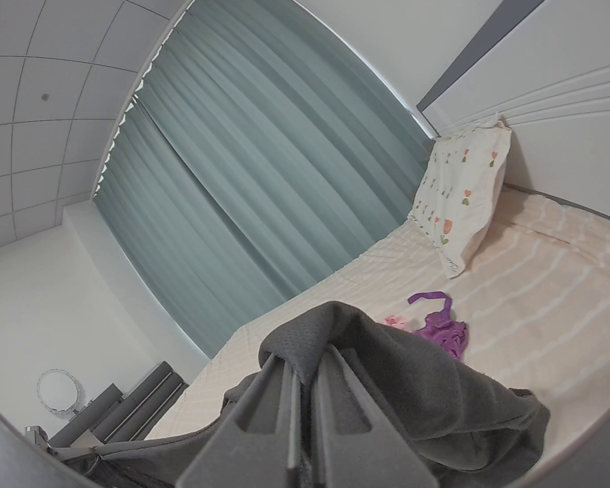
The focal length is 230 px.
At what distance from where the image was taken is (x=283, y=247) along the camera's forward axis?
1.859 m

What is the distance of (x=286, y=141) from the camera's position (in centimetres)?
154.3

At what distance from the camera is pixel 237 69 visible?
1.421m

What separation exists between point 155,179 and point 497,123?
2576 millimetres

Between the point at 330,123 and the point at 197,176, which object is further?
the point at 197,176

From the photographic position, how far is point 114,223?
2473mm

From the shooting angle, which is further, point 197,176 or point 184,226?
point 184,226

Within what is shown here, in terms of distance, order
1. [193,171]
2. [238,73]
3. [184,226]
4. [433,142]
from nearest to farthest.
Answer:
[433,142]
[238,73]
[193,171]
[184,226]

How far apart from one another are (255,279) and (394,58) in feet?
6.163

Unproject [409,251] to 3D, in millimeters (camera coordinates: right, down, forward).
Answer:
(434, 34, 906)

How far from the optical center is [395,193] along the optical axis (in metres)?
1.488

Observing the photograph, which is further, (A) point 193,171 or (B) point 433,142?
(A) point 193,171

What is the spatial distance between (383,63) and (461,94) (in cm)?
64.5

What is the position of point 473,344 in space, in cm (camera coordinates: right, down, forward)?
(32.4, 19.9, 37.1)

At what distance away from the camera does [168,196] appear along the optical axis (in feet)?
6.643

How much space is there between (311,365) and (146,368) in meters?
3.302

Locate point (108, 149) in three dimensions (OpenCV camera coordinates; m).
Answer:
(-2.362, -1.090, 2.062)

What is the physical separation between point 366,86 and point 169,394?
348.1 cm

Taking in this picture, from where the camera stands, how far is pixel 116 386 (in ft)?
5.764

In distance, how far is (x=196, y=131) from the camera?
1.701 meters

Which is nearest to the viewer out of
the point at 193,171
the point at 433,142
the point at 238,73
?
the point at 433,142

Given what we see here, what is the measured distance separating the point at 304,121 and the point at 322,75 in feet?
1.139

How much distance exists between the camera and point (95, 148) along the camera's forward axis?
6.256 ft
